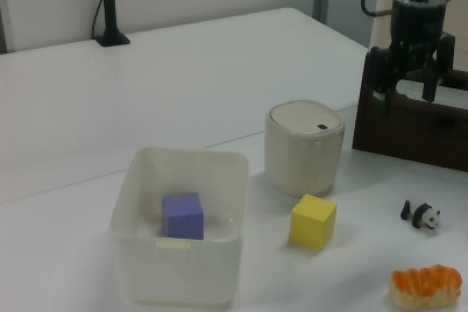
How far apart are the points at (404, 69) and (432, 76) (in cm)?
8.1
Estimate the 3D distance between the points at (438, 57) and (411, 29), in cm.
11.9
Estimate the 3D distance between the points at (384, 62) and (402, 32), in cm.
4.8
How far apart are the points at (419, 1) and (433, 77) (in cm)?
15.8
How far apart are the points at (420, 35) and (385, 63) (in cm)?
6.1
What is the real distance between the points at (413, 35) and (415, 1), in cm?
5.0
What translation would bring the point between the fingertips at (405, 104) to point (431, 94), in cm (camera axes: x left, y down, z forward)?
-4.1, -1.6, 1.2
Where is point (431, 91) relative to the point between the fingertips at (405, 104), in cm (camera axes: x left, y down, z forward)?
-4.1, -2.1, 0.9
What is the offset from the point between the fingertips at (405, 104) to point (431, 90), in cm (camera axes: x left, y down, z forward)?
-4.1, -2.2, 0.9
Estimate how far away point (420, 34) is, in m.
0.981
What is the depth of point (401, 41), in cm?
99.6
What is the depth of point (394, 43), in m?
1.008
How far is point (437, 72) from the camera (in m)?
1.067
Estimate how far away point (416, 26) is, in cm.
97.5
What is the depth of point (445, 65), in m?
1.076
